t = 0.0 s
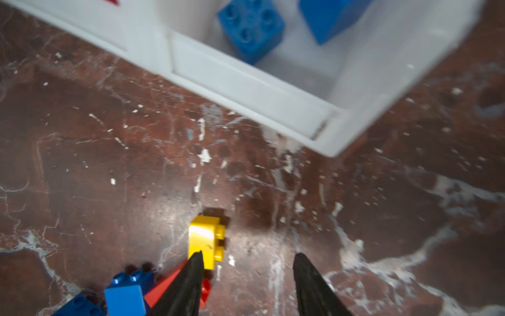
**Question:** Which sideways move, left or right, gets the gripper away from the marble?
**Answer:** right

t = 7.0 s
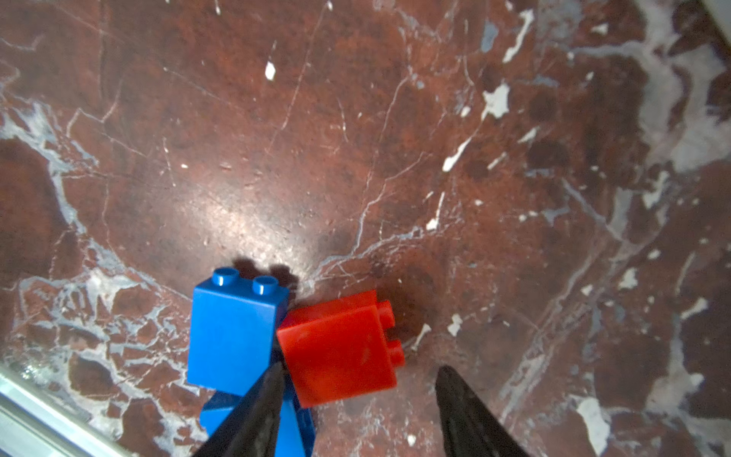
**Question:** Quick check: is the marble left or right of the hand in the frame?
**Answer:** right

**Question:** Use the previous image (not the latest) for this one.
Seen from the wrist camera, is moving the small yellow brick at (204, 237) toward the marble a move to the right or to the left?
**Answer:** left

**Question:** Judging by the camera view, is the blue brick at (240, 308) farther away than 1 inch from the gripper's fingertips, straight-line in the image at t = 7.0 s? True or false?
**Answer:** true

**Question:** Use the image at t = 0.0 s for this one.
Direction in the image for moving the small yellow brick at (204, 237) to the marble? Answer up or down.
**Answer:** up

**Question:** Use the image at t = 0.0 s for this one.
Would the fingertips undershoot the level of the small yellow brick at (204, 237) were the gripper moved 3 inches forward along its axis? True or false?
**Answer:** false

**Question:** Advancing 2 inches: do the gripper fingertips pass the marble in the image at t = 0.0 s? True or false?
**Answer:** false

